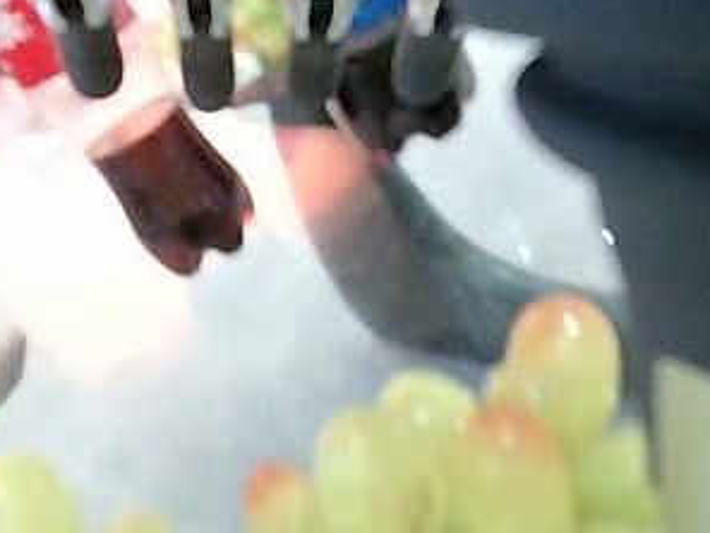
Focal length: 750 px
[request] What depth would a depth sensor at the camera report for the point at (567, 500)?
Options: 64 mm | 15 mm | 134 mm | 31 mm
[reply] 134 mm
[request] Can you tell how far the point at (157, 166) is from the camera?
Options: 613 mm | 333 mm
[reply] 333 mm
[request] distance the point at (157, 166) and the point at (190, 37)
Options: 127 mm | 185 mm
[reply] 185 mm
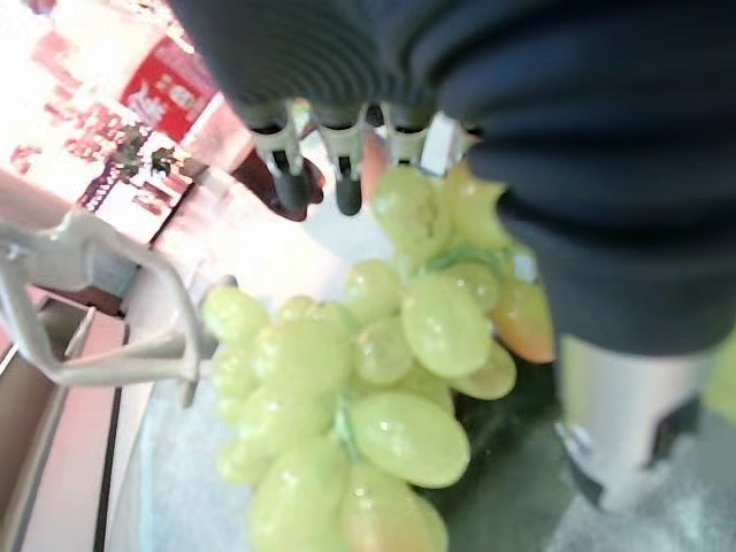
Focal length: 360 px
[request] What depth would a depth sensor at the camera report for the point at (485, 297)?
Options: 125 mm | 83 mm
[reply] 125 mm
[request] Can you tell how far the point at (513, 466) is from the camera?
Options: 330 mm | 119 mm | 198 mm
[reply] 119 mm
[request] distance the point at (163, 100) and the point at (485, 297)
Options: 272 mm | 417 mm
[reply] 272 mm
